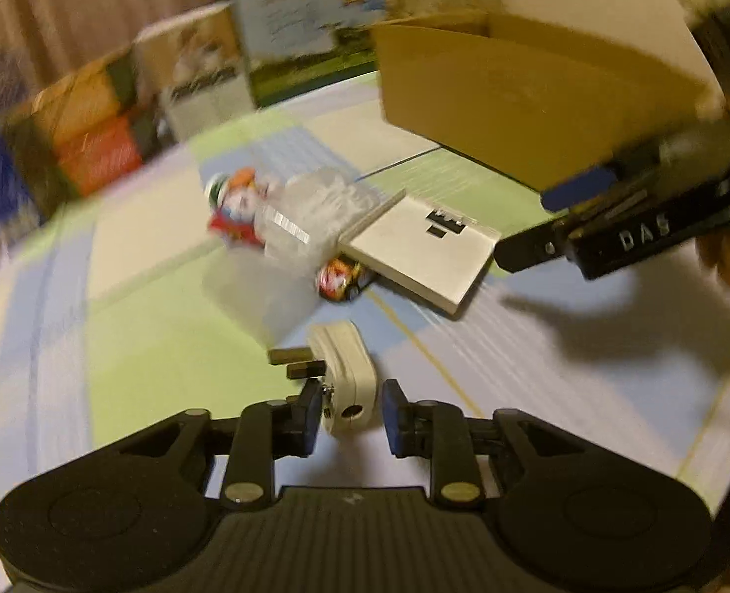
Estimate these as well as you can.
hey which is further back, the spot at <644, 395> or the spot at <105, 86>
spot at <105, 86>
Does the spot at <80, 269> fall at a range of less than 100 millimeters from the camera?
no
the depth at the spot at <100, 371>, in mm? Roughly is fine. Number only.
213
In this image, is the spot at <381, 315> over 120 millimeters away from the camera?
yes
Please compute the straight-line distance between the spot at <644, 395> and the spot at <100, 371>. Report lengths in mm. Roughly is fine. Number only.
353
